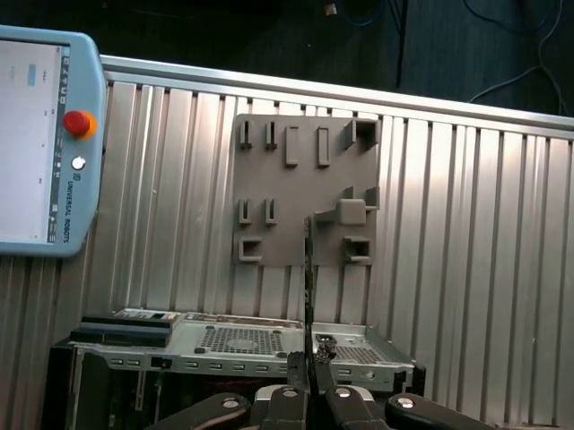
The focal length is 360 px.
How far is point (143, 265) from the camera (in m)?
0.49
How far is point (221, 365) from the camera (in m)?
0.33
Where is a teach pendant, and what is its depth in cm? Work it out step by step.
Pixel: (54, 142)
Endpoints: (53, 30), (53, 255)
Size in pixels = 255 - 30 = 225 px
Physical size ~ 29.1 cm
Depth = focal length * physical size / size in pixels = 360 * 29.1 / 225 = 46.6 cm
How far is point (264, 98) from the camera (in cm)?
52.1
